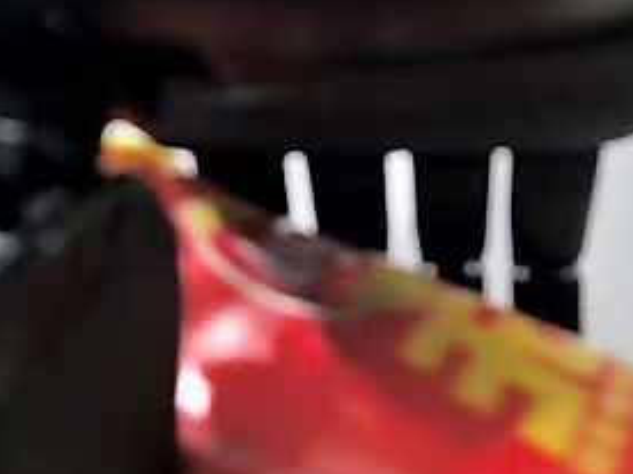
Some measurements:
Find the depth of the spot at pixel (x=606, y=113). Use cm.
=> In camera coordinates, the spot at pixel (x=606, y=113) has a depth of 6.7cm.
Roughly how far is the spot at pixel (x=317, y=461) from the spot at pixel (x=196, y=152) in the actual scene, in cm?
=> As the crow flies, the spot at pixel (x=317, y=461) to the spot at pixel (x=196, y=152) is 4.1cm.
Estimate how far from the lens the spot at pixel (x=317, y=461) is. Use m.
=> The z-distance from the camera to the spot at pixel (x=317, y=461) is 0.073m.
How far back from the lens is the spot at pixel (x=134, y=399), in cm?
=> The depth of the spot at pixel (x=134, y=399) is 7.0cm.
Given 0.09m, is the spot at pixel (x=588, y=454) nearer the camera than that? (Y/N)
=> Y
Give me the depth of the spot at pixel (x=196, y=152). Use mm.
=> The camera is separated from the spot at pixel (x=196, y=152) by 91mm.
